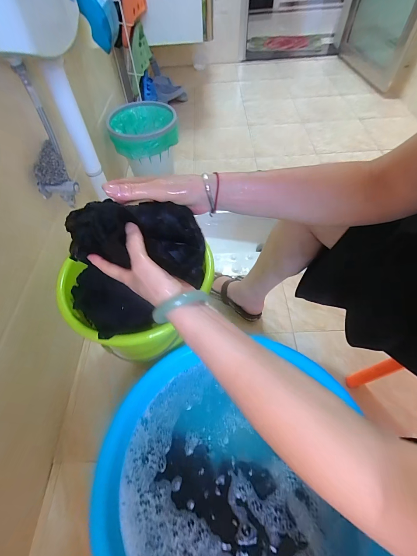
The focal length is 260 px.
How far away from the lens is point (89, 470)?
59.3cm

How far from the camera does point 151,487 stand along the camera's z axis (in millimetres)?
486

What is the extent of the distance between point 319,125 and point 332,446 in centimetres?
165.2

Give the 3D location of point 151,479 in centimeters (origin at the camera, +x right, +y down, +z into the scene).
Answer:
(-10.7, 37.2, 49.1)

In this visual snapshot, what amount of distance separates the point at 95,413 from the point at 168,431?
9.23 inches

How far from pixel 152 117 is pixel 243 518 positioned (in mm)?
1255

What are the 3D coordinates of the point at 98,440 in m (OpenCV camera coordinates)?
(-0.262, 0.384, 0.625)

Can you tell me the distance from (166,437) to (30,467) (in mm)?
388

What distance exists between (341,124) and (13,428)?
1.866 m

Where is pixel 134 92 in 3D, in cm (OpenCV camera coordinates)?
(-35.8, -90.4, 123.2)

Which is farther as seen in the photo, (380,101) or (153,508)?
(380,101)

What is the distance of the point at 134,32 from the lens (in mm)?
1004

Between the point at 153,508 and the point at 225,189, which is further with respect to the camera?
the point at 153,508

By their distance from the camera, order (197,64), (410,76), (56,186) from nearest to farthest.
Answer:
(56,186), (410,76), (197,64)

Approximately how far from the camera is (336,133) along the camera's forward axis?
136.3 cm

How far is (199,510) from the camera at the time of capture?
1.540 ft

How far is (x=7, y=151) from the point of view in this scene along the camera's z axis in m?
0.547

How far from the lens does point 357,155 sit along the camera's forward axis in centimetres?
126.9

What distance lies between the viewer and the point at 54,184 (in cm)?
58.4

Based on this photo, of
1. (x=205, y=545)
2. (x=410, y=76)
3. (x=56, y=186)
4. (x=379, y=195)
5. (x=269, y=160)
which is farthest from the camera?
(x=410, y=76)

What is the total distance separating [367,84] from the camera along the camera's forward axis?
1583 mm

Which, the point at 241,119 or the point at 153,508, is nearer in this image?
the point at 153,508

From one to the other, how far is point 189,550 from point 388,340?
0.489m
